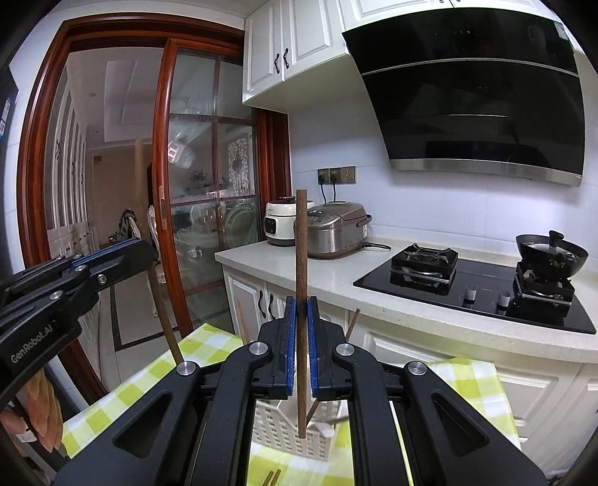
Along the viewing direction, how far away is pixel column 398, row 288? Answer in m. Relative to the camera, pixel column 398, row 288 sits at a depth of 0.609 meters.
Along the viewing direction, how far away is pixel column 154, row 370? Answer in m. Relative to the camera, pixel column 154, row 370 sits at a depth of 0.418 meters.
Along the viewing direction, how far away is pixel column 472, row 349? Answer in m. Relative to the camera, pixel column 472, row 349 sits at a depth of 0.383 meters.
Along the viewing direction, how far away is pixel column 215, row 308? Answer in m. Relative to the camera, pixel column 215, row 308 sits at a depth of 1.363 meters.
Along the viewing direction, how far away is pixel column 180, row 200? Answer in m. Relative to the camera, pixel column 180, row 200 sits at a depth of 1.108 meters.
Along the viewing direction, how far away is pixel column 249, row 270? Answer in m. Relative to the camera, pixel column 249, row 270 sits at a depth of 0.929 meters.
